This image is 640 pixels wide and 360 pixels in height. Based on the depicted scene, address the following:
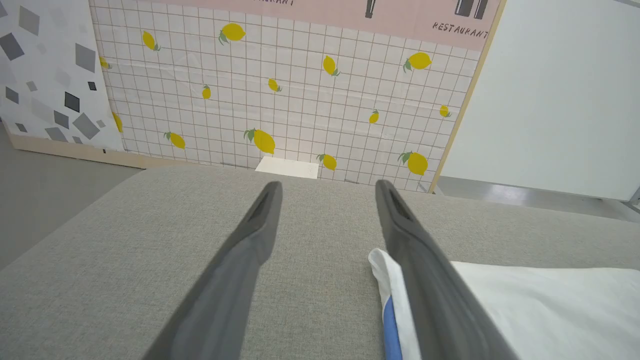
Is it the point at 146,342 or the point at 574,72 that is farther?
the point at 574,72

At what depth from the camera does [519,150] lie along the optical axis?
1078 millimetres

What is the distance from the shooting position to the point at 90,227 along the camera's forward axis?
0.951 feet

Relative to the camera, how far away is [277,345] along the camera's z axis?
0.648 ft

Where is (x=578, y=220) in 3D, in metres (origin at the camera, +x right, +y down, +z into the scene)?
(0.480, 0.090, 0.430)

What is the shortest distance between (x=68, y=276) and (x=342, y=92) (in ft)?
2.613

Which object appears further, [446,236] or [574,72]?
[574,72]

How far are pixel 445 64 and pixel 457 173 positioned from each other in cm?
56.6

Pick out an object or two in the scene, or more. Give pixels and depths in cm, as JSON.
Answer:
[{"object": "garment", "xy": [525, 299], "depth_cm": 25.7}]

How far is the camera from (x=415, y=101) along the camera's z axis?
2.776ft

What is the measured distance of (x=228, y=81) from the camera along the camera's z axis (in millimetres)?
850

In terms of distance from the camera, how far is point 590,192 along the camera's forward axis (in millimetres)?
1164

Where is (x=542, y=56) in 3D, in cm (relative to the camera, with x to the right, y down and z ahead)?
(84.8, -43.9, 89.1)

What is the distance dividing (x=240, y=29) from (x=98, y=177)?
83.6 cm

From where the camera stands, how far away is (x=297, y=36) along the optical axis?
2.533 ft

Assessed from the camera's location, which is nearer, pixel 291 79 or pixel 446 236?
pixel 446 236

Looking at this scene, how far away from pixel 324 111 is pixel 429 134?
15.60 inches

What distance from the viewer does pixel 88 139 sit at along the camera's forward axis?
0.995m
